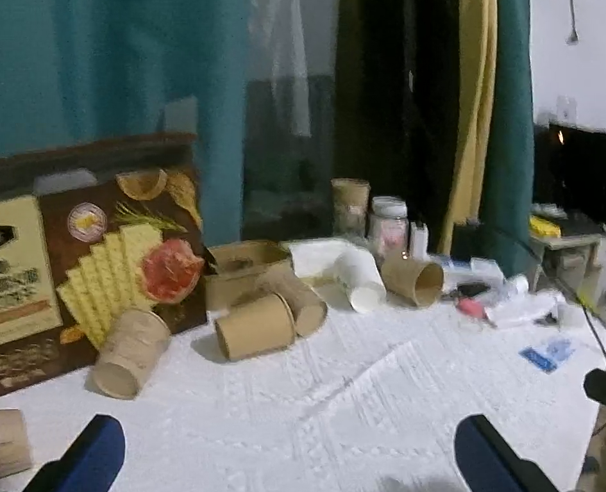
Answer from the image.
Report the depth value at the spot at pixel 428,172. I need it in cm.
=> 124cm or so.
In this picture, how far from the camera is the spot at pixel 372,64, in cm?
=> The spot at pixel 372,64 sits about 124cm away.
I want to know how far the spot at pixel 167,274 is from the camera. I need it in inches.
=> It's about 19in away.
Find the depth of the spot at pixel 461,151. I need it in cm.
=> Estimated at 106cm.
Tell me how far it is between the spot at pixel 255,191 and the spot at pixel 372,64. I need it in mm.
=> Looks like 637mm.
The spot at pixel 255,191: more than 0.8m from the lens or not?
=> yes
